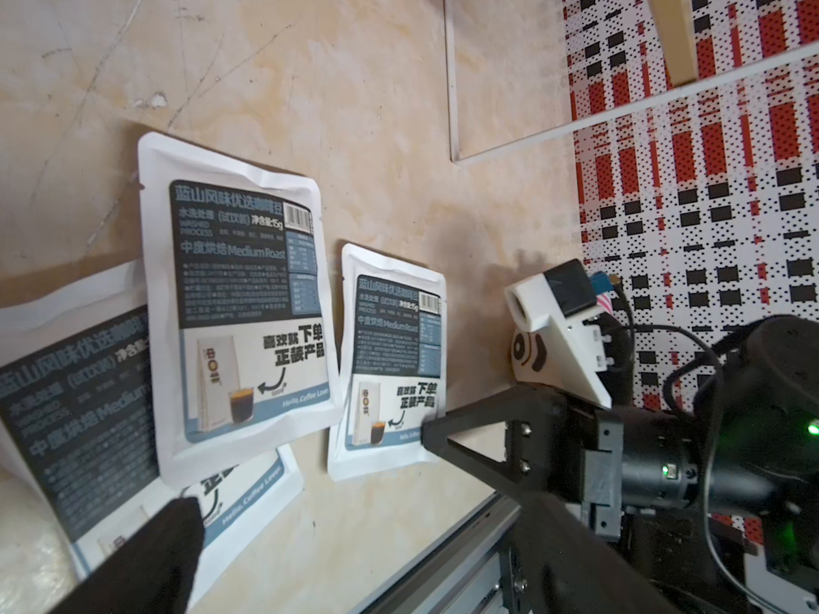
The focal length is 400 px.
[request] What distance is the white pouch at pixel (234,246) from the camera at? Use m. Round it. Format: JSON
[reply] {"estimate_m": 0.17}
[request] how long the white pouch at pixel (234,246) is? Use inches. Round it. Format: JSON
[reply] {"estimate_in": 5}
